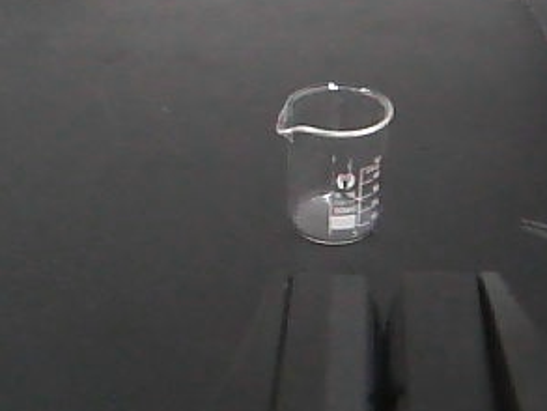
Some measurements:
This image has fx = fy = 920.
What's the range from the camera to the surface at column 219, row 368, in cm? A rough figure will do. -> 36cm or so.
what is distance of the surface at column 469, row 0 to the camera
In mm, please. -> Its depth is about 680mm.
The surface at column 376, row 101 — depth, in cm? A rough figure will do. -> About 42cm.
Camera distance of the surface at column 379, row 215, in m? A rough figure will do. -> The camera is 0.44m from the surface at column 379, row 215.
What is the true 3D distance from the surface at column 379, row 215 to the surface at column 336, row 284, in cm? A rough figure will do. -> About 33cm, straight-line.
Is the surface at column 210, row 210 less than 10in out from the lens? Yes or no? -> no
